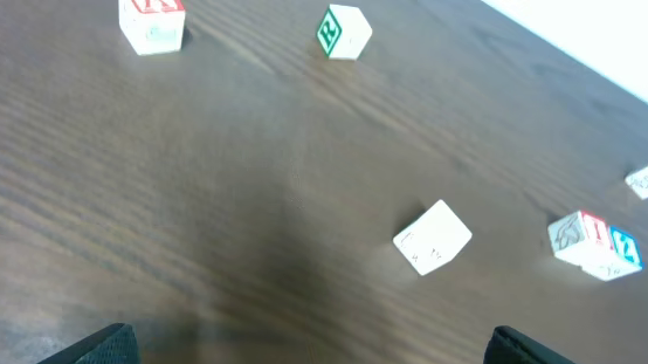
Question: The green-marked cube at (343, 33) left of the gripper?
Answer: no

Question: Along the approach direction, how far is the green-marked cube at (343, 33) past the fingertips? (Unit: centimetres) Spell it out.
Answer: twenty-six centimetres

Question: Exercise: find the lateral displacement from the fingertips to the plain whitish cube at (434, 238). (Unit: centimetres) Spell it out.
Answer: eight centimetres right

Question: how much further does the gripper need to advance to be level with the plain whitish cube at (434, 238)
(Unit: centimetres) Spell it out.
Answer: thirteen centimetres

